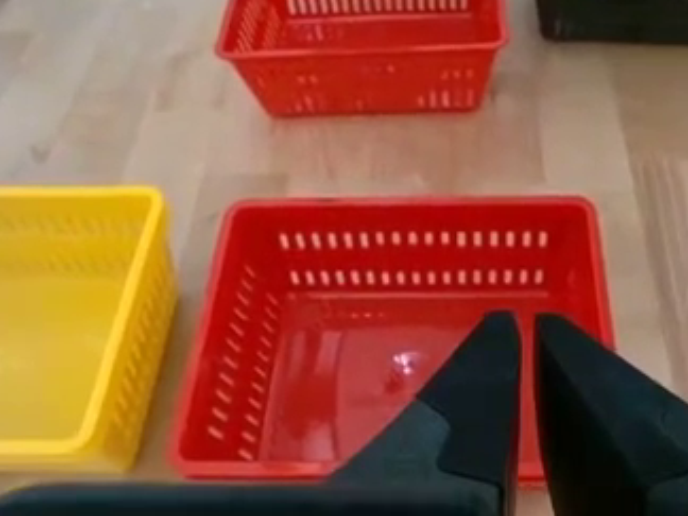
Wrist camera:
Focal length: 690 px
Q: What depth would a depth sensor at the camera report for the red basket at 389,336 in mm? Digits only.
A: 314
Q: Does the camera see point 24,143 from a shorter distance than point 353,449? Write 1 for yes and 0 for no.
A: 0
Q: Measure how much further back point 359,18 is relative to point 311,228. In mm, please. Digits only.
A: 147
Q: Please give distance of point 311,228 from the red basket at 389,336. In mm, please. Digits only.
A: 61
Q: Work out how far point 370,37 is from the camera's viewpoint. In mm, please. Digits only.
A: 435
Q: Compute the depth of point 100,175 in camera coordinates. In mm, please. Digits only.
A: 402
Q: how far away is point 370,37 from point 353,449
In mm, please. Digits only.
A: 264
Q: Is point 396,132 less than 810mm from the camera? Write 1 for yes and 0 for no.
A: 1
